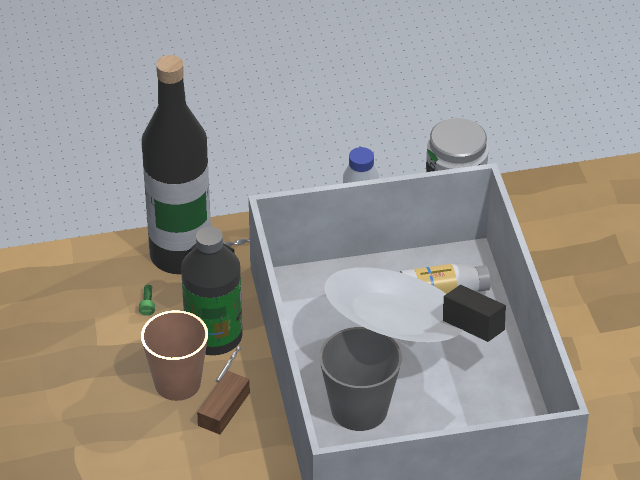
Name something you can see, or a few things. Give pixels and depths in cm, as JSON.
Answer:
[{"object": "bolt", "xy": [147, 302], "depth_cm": 264.8}, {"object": "bottle", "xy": [214, 290], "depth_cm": 253.8}]

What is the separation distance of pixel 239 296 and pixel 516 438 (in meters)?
0.381

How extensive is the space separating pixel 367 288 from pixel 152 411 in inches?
11.20

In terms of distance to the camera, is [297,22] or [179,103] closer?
[179,103]

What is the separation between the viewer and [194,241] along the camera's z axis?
2.676m

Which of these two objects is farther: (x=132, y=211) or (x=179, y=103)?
(x=132, y=211)

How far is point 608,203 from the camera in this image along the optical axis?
2797 mm

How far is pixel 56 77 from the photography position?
417.0cm

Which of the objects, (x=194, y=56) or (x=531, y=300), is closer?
(x=531, y=300)

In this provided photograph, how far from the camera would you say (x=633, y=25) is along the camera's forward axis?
14.047 feet

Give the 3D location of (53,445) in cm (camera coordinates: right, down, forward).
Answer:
(-29.9, 23.1, 251.8)

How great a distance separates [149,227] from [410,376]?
1.199 ft

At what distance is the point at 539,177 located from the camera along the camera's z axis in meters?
2.830

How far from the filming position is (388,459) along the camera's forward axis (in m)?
2.383

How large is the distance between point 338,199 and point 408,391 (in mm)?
249

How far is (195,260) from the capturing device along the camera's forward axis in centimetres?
253.5

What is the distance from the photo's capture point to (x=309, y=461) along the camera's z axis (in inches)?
94.20

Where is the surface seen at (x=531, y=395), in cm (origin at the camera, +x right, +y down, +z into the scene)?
(24.2, 17.8, 256.8)
